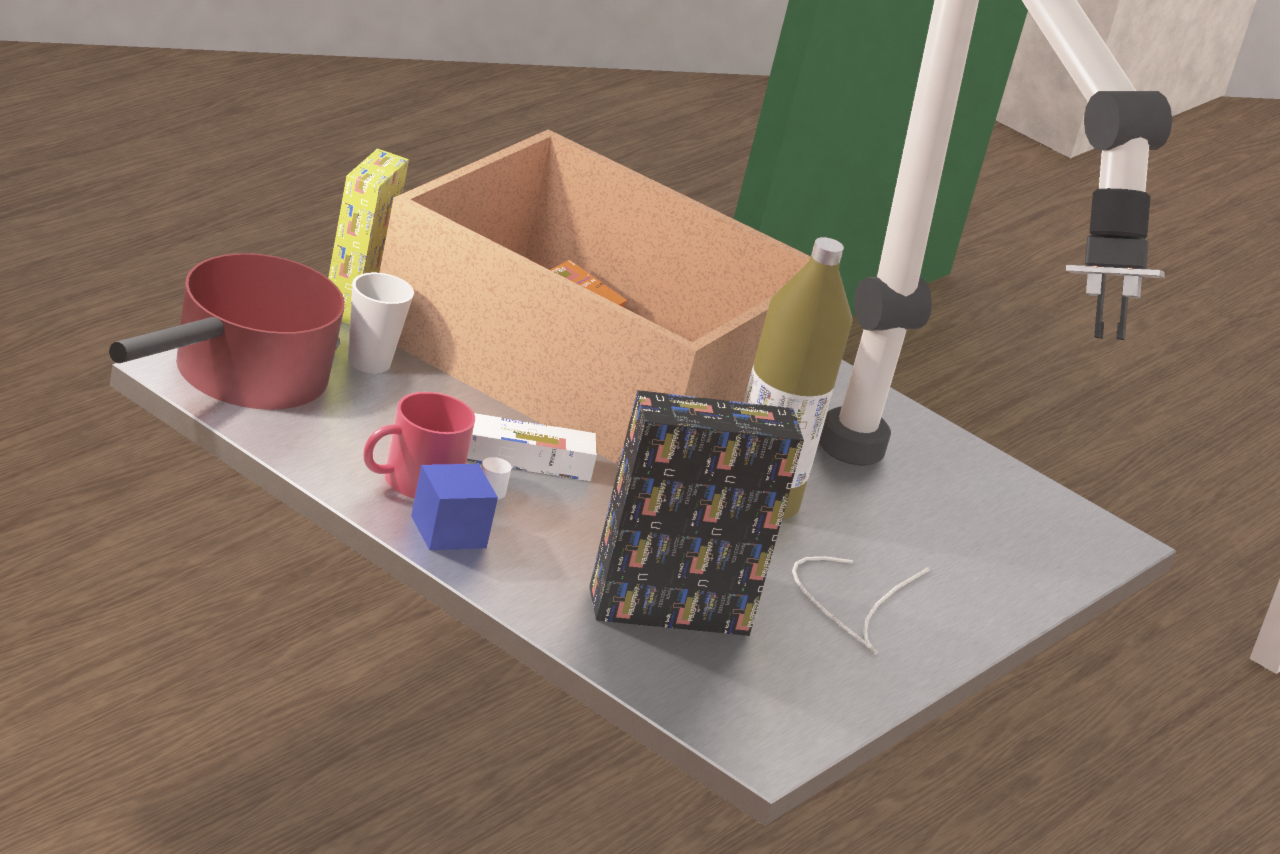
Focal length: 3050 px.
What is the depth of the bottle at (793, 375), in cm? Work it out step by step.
Physical size ~ 8.5 cm
Edges: (754, 364), (833, 386)
Size in the image = sqrt((833 - 754)**2 + (386 - 364)**2) = 82 px
Distance from the camera = focal length * physical size / size in the image = 3050 * 8.5 / 82 = 316.2 cm
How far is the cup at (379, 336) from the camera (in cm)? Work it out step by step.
Physical size ~ 10.9 cm
Edges: (377, 372), (383, 273)
Size in the image = sqrt((383 - 377)**2 + (372 - 273)**2) = 99 px
Distance from the camera = focal length * physical size / size in the image = 3050 * 10.9 / 99 = 335.8 cm
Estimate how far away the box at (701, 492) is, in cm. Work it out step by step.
Physical size ~ 24.2 cm
Edges: (668, 627), (724, 400)
Size in the image = sqrt((724 - 668)**2 + (627 - 400)**2) = 234 px
Distance from the camera = focal length * physical size / size in the image = 3050 * 24.2 / 234 = 315.4 cm
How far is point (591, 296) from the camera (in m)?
3.230
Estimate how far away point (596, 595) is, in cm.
302.6
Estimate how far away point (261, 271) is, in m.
3.323
